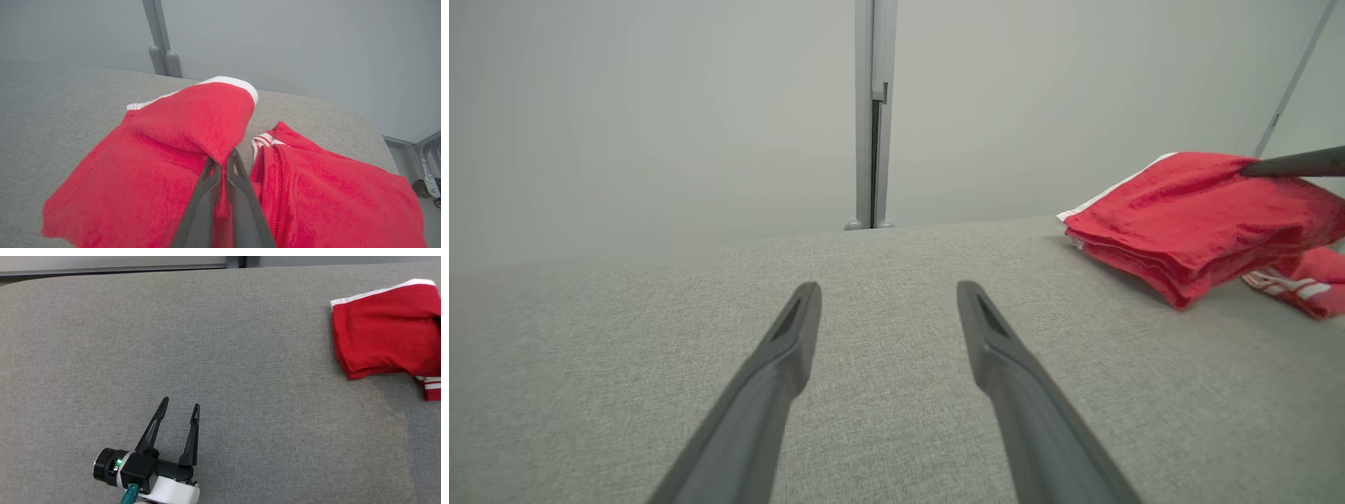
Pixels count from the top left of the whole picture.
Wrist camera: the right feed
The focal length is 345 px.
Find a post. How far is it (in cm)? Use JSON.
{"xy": [870, 105], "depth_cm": 64.4}
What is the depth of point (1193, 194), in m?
0.322
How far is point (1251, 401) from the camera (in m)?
0.209
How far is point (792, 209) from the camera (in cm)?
70.6
